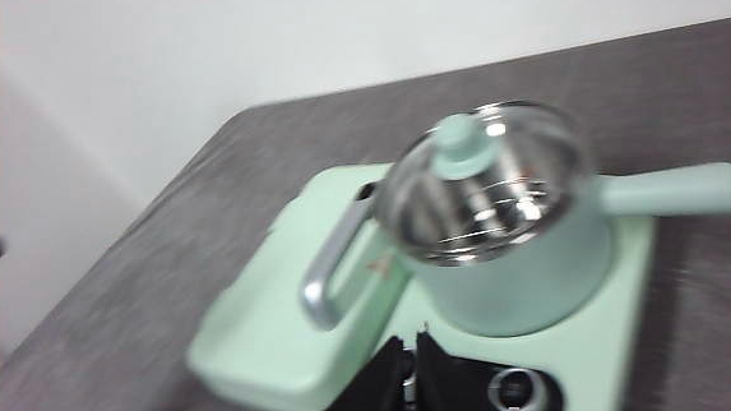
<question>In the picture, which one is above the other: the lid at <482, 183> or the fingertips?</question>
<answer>The lid at <482, 183></answer>
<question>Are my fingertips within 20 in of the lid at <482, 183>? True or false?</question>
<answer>True</answer>
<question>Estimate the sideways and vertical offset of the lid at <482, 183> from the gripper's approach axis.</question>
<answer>Right 2.0 in, down 1.9 in</answer>
